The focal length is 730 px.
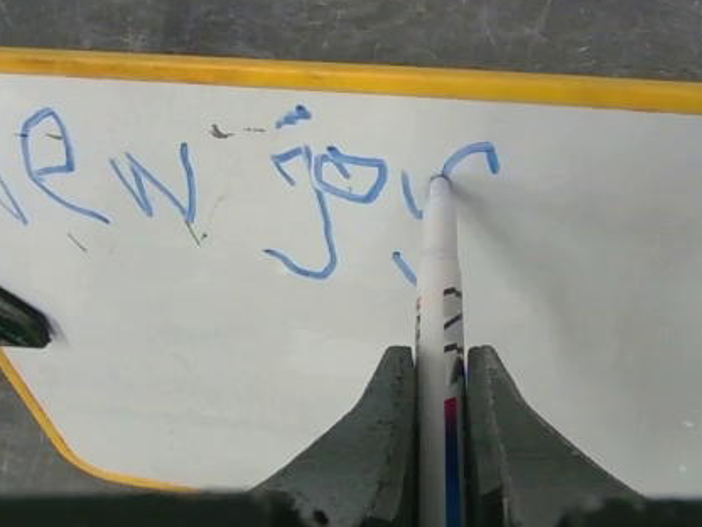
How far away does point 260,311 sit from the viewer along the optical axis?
0.780ft

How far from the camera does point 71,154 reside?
0.220m

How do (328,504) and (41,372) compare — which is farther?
(41,372)

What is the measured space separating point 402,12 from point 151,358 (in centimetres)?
20.8

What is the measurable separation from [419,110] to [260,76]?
40 mm

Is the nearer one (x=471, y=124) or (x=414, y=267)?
(x=471, y=124)

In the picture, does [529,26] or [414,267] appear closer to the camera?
[414,267]

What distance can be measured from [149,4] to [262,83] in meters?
0.265

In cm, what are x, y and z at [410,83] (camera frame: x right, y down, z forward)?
(1.5, -4.2, 17.0)

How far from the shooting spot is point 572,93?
0.159m

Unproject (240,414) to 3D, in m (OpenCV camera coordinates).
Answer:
(-0.040, 0.057, 0.279)

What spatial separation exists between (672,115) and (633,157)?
0.52 inches

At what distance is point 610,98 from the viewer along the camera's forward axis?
15.7 cm

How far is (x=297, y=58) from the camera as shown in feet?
1.271

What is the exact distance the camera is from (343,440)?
9.6 centimetres

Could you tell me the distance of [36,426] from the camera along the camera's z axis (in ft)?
1.299

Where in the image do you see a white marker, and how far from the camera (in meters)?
[437,276], 0.148 meters

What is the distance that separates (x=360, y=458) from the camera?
0.088m
